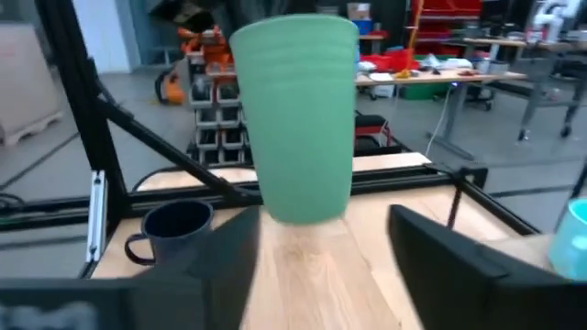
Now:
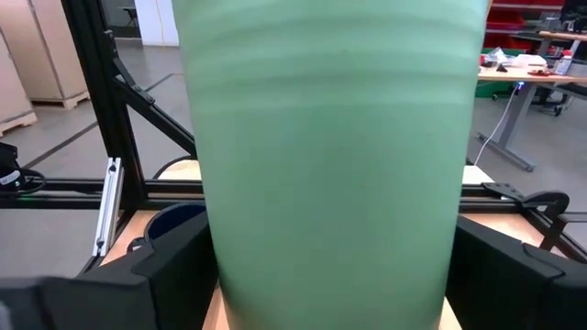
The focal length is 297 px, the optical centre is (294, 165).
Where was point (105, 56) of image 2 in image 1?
[88, 78]
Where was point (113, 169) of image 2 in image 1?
[98, 181]
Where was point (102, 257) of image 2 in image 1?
[95, 262]
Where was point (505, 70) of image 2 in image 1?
[439, 72]
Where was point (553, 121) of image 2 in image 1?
[485, 115]
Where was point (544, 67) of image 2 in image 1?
[470, 68]
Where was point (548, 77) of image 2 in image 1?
[473, 76]
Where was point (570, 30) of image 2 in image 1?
[488, 36]
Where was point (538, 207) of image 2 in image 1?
[466, 177]
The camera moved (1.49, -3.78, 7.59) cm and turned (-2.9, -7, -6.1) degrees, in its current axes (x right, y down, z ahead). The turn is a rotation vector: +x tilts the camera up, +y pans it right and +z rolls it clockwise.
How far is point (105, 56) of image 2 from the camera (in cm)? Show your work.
Same point in image 1: (88, 78)
Lens distortion: small
Without the rotation = (88, 78) rotated by (2.9, 7, 6.1) degrees = (145, 50)
Parallax in x = 145 − 105 = 40 px
Pixels from centre = 145 − 294 = -149 px
Depth = (focal length × move right − pixels from centre × move ahead) / parallax = (297 × 1.49 − (-149) × 7.59) / 40 = (442.53 − (-1130.91)) / 40 = 1573.44 / 40 = 39.3 cm
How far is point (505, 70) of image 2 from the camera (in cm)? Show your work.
Same point in image 1: (439, 72)
Lens distortion: small
Without the rotation = (439, 72) rotated by (2.9, 7, 6.1) degrees = (501, 67)
Parallax in x = 501 − 505 = -4 px, too small to triangulate
Depth by eye ≈ 216.2 cm
